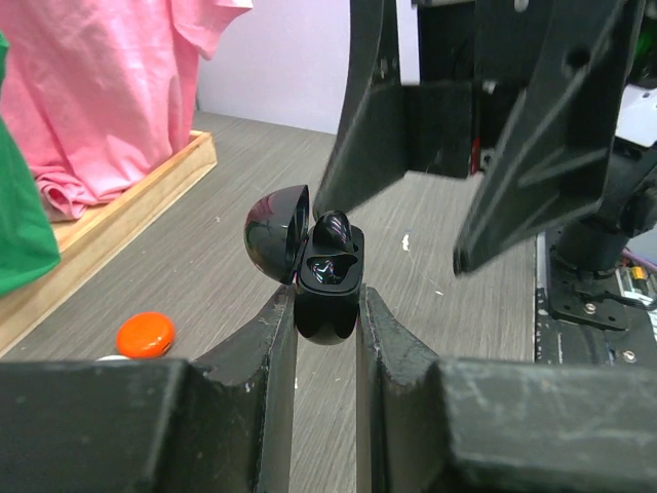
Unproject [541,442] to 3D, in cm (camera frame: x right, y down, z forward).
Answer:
(1.6, 1.5, 3.1)

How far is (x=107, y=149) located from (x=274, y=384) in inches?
22.94

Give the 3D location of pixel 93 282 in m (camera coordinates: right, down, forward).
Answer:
(-0.255, 0.038, 0.433)

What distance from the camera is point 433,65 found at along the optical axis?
0.682ft

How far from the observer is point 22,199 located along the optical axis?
1.036 feet

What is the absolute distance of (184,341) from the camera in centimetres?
37.4

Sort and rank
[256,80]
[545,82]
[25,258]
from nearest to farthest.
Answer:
[545,82] → [25,258] → [256,80]

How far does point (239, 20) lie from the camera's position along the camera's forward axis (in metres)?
0.751

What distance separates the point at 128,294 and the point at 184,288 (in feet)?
0.186

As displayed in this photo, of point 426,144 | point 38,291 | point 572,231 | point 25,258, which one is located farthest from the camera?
point 572,231

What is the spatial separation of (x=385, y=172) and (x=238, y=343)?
0.493ft

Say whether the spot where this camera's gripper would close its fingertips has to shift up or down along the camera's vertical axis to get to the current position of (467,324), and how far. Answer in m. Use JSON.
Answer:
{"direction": "down", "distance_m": 0.058}

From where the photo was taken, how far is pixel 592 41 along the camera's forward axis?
0.131 m

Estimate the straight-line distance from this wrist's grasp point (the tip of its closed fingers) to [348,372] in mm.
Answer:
221

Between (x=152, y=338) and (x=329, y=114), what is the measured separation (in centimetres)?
57.3

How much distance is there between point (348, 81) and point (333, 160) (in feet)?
0.140

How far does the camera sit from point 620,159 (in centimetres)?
36.6

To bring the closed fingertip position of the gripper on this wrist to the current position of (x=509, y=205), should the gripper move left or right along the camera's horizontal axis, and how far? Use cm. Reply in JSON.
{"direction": "right", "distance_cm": 6.8}

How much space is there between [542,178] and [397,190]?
1.473 feet

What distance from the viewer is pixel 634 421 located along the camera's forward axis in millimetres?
32

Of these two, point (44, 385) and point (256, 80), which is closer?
point (44, 385)

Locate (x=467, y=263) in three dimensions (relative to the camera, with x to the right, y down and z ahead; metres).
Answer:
(0.048, 0.005, 0.140)

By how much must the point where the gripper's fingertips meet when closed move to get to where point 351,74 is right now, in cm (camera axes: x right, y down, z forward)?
(1.3, -10.2, 4.7)

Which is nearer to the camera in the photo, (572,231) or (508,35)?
(508,35)

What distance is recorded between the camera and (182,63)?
1.708 ft

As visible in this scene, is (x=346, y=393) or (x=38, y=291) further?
(x=38, y=291)

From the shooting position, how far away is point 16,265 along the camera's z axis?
0.334 meters
